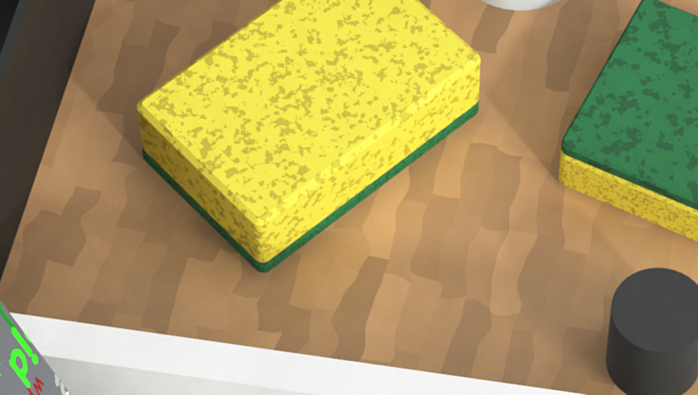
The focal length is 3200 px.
Along the camera's viewing axis, the cylinder seen at x=653, y=333 is 1040 millimeters out.
From the lens, the sponge seen at x=306, y=117 is about 1088 millimeters away.
The camera is separated from the surface at x=399, y=113 by 1088 millimeters.
The vector from the cylinder seen at x=653, y=333 to the surface at x=399, y=113 has a length of 119 millimeters.
The surface at x=165, y=119 is at a depth of 1088 millimeters.
The surface at x=662, y=83 lies at roughly 1102 millimeters from the camera.
The surface at x=174, y=235 lies at roughly 1103 millimeters from the camera.
Relative to the camera, the surface at x=58, y=10 sits at a depth of 1103 millimeters.
